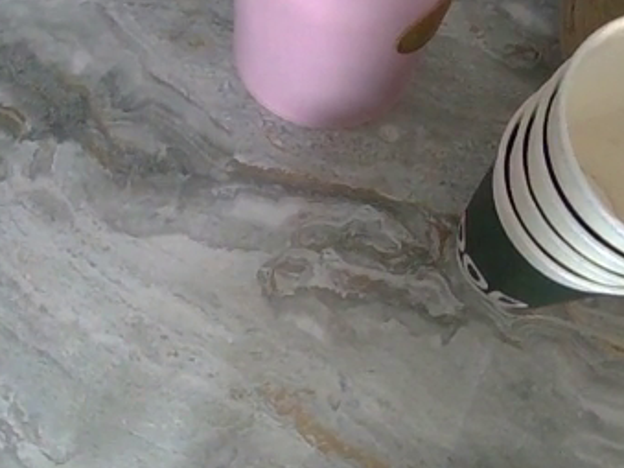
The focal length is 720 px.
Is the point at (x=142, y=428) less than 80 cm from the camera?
yes
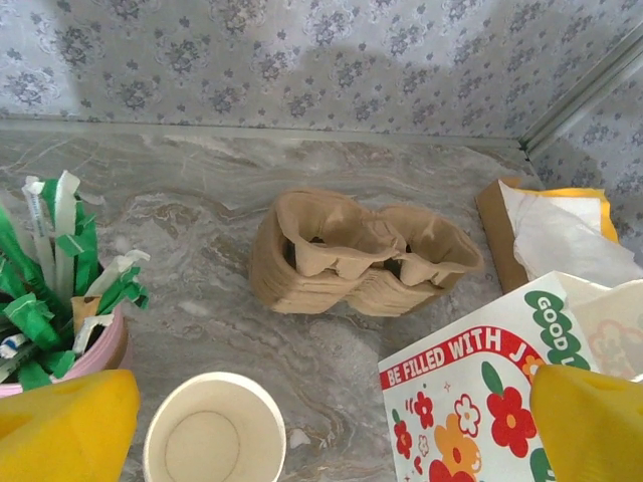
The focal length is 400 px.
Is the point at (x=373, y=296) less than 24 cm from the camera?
no
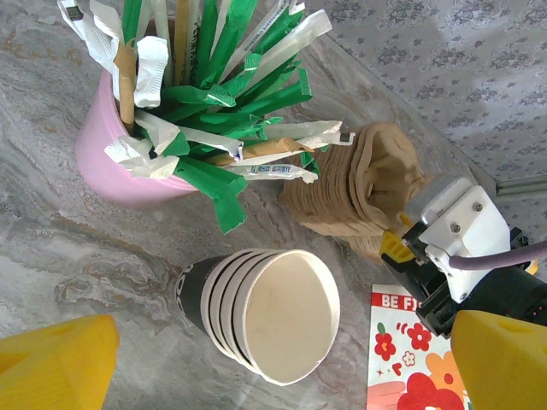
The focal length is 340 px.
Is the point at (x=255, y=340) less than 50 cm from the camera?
yes
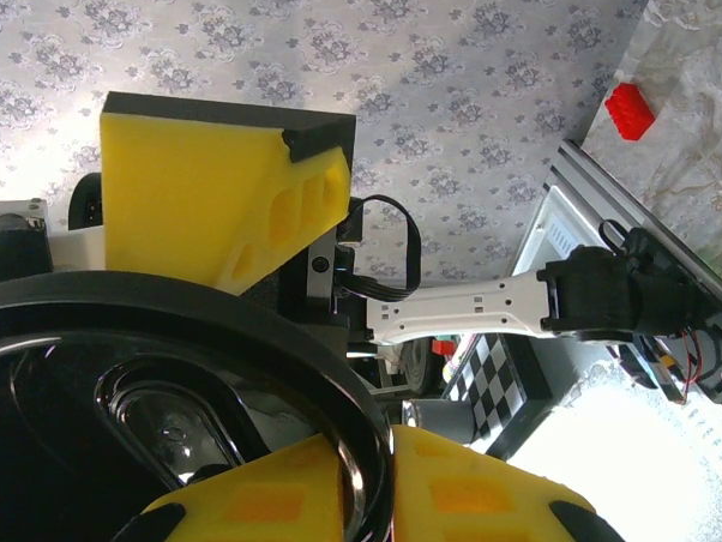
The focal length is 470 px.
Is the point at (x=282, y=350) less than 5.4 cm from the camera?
no
